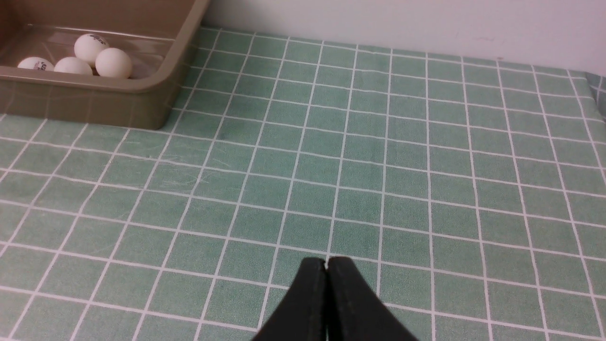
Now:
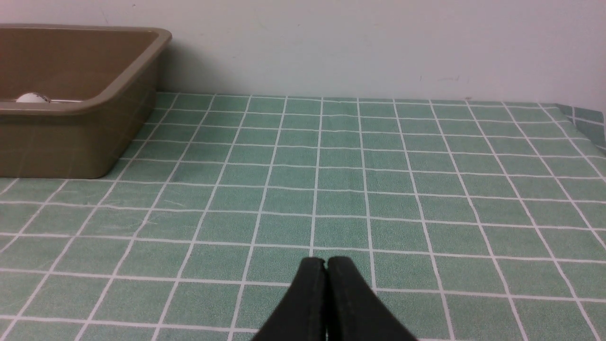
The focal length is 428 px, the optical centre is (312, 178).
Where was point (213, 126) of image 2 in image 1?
[253, 76]
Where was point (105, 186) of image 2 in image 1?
[162, 139]
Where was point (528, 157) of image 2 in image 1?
[539, 137]
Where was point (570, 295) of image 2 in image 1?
[534, 283]
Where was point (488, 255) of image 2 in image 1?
[477, 239]
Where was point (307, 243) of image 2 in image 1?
[329, 214]
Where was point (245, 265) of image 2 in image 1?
[279, 230]
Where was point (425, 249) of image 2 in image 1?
[426, 228]
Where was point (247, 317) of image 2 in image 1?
[280, 276]
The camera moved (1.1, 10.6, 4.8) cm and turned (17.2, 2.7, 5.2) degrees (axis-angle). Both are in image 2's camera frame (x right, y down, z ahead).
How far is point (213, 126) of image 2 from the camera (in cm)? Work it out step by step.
Match in image 1: (253, 76)
Lens distortion: small
With the camera's turn undone = (253, 76) rotated by (-17.2, -2.7, -5.2) degrees = (231, 213)
Disparity in y = 213 − 126 = 87 px
Pixels from centre = 213 − 178 = 35 px
Depth = (focal length × move down − pixels from centre × move ahead) ÷ disparity = (428 × 10.6 − 35 × 4.8) ÷ 87 = (4536.8 − 168) ÷ 87 = 4368.8 ÷ 87 = 50.2 cm
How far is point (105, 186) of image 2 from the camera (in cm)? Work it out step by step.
Match in image 1: (162, 139)
Lens distortion: small
With the camera's turn undone = (162, 139) rotated by (-17.2, -2.7, -5.2) degrees = (138, 285)
Disparity in y = 285 − 186 = 99 px
Pixels from centre = 285 − 178 = 107 px
Depth = (focal length × move down − pixels from centre × move ahead) ÷ disparity = (428 × 10.6 − 107 × 4.8) ÷ 99 = (4536.8 − 513.6) ÷ 99 = 4023.2 ÷ 99 = 40.6 cm
